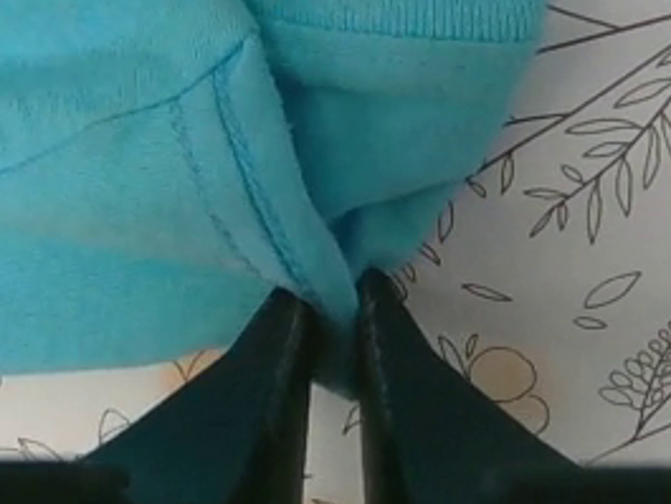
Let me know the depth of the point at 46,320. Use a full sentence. The camera is separated from the point at 46,320 by 6.5 inches.
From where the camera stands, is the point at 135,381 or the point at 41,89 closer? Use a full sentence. Measured from the camera, the closer of the point at 135,381 and the point at 41,89 is the point at 41,89.
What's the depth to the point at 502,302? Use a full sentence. From where the picture was taken, the point at 502,302 is about 5.9 inches away.
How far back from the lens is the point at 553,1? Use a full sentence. From the look of it, the point at 553,1 is 5.2 inches from the camera.
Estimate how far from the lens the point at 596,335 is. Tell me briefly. The camera depth at the point at 596,335 is 5.9 inches.
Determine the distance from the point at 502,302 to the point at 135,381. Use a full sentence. Measured point to point, the point at 502,302 and the point at 135,381 are 2.5 inches apart.
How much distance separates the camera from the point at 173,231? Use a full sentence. From the look of it, the point at 173,231 is 5.9 inches from the camera.
